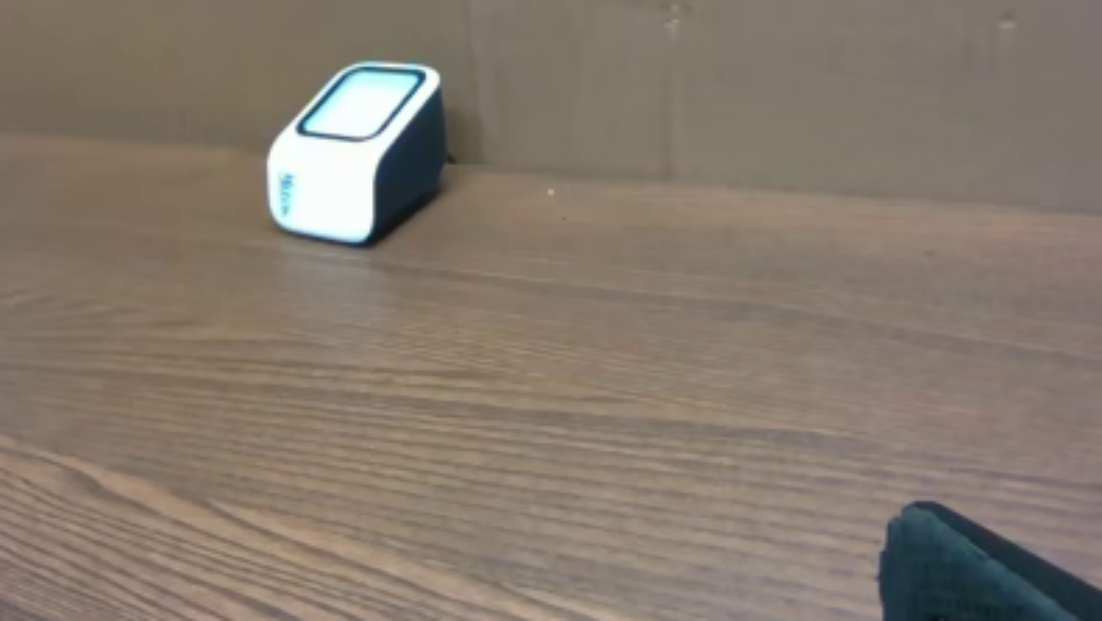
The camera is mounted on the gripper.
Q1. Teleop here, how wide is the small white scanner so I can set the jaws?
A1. 12.3 cm

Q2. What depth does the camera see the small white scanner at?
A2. 58.3 cm

